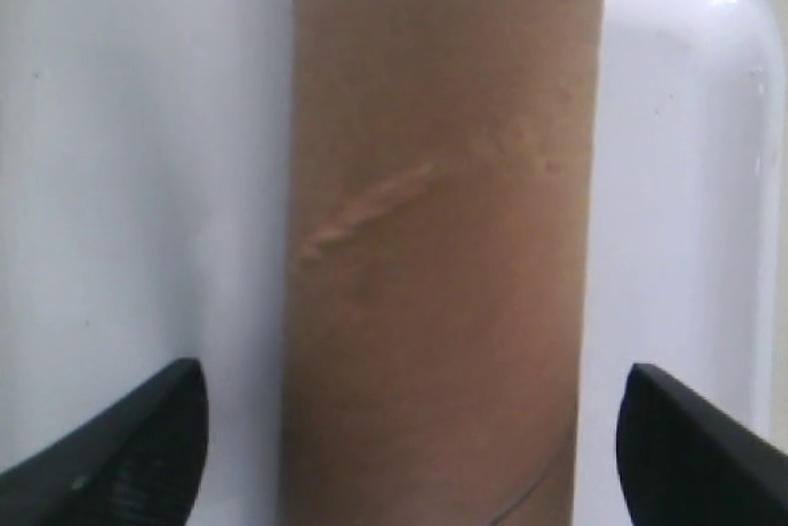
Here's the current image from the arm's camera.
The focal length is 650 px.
Gripper needs to face the tray at pixel (135, 141). What's the shift across and up/down?
5 cm left, 5 cm up

relative position of the empty cardboard tube at pixel (439, 208) wrt fingertips in gripper coords
0 cm right, 4 cm up, 2 cm back

